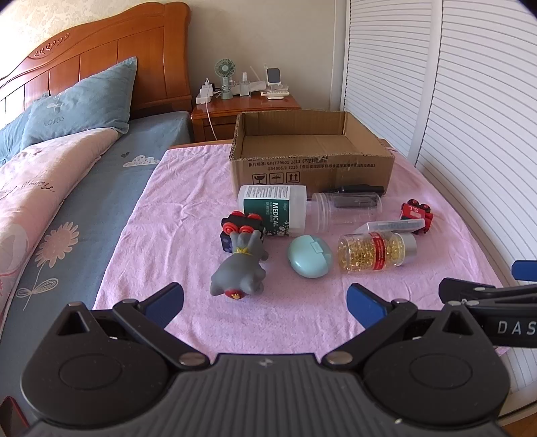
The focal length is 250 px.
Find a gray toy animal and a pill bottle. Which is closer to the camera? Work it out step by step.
Gray toy animal: at (239, 276), depth: about 24.2 cm
Pill bottle: at (280, 205), depth: about 29.7 cm
Comparison: 24.2 < 29.7
Answer: gray toy animal
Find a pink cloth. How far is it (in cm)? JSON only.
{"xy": [168, 240], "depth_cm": 33.9}
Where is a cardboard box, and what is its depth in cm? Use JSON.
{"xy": [271, 158], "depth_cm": 33.8}
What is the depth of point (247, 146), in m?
0.518
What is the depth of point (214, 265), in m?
0.305
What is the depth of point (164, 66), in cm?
96.1
